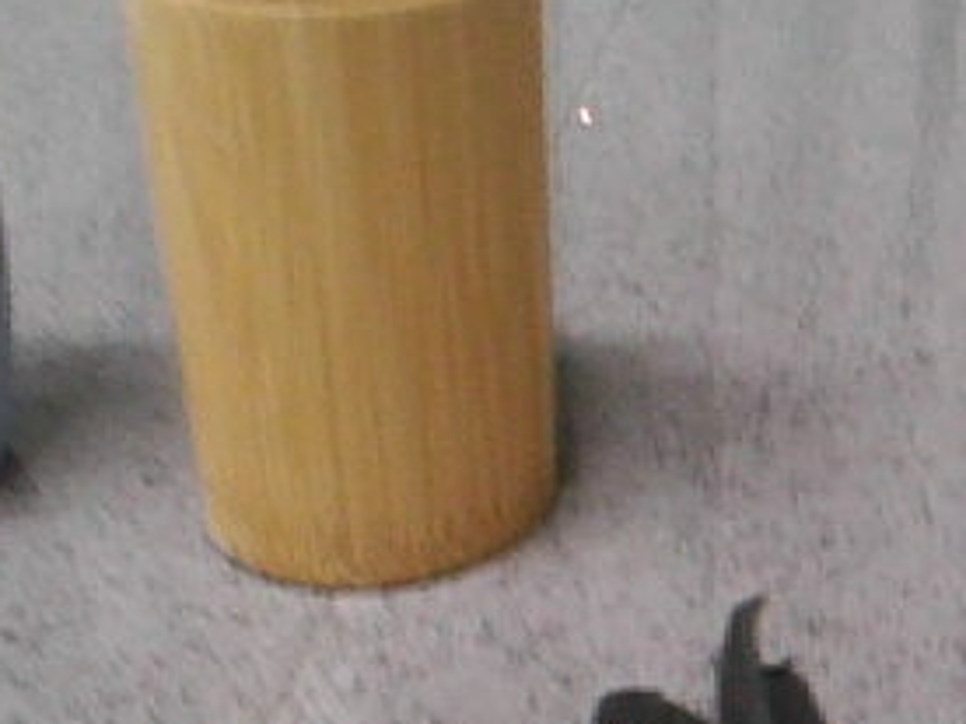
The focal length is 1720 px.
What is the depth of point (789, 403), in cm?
43.1
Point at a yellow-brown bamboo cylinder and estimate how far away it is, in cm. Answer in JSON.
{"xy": [341, 43], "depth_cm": 30.6}
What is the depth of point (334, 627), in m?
0.354
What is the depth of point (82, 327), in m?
0.470
